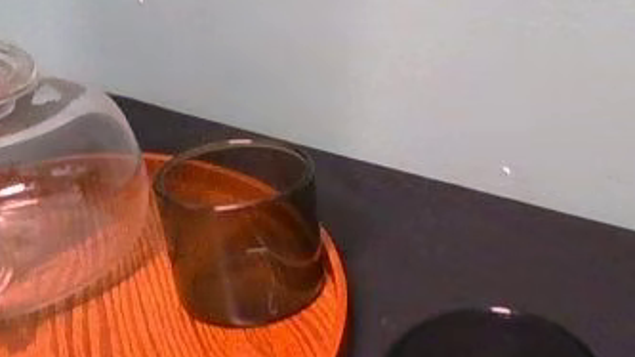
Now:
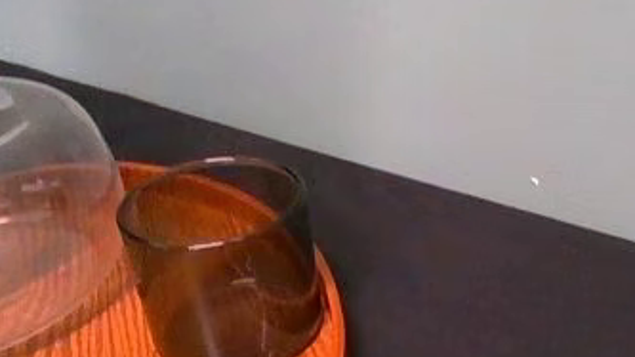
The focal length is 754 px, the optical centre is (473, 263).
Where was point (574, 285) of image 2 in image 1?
[542, 254]
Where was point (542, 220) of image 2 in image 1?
[514, 203]
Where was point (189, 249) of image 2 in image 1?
[217, 210]
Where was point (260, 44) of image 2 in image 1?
[259, 50]
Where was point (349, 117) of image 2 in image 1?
[341, 115]
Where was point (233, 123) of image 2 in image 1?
[232, 122]
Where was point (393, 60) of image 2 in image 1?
[381, 63]
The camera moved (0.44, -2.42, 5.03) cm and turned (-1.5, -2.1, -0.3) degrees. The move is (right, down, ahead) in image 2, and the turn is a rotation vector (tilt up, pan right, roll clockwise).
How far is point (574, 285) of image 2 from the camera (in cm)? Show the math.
In image 1: (542, 254)
Lens distortion: small
With the camera's turn undone = (542, 254) rotated by (1.5, 2.1, 0.3) degrees = (570, 235)
Shift in y = 235 - 285 = -50 px
Pixels from centre = 235 - 263 = -28 px
Depth = (focal length · move down - pixels from centre · move ahead) / shift = (754 · (-2.42) - (-28) · 5.03) / (-50) = (-1824.68 - (-140.84)) / (-50) = -1683.84 / (-50) = 33.7 cm
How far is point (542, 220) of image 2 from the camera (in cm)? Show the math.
In image 1: (514, 203)
Lens distortion: small
With the camera's turn undone = (514, 203) rotated by (1.5, 2.1, 0.3) degrees = (542, 183)
Shift in y = 183 - 220 = -37 px
Pixels from centre = 183 - 263 = -80 px
Depth = (focal length · move down - pixels from centre · move ahead) / shift = (754 · (-2.42) - (-80) · 5.03) / (-37) = (-1824.68 - (-402.4)) / (-37) = -1422.28 / (-37) = 38.4 cm
